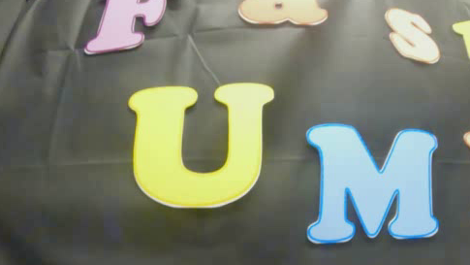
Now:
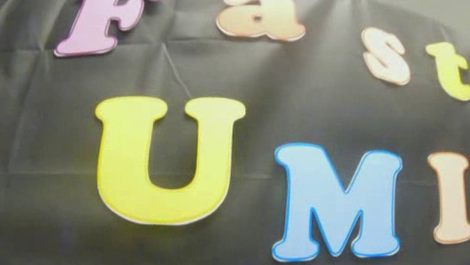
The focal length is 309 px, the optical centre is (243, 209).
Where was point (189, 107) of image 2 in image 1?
[218, 93]
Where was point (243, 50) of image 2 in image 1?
[268, 37]
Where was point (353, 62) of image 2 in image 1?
[379, 43]
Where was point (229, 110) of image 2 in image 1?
[257, 94]
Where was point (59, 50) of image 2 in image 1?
[89, 49]
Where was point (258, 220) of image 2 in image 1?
[292, 202]
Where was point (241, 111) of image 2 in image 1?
[270, 95]
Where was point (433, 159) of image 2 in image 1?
[469, 137]
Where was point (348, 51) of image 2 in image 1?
[373, 33]
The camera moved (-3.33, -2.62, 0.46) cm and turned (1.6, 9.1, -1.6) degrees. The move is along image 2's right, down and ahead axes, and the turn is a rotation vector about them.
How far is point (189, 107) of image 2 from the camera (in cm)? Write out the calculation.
Match in image 1: (218, 93)
Lens distortion: too large to triangulate
Depth ≈ 69.2 cm
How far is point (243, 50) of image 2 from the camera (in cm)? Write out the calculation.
Match in image 1: (268, 37)
Lens distortion: too large to triangulate
Depth ≈ 72.7 cm
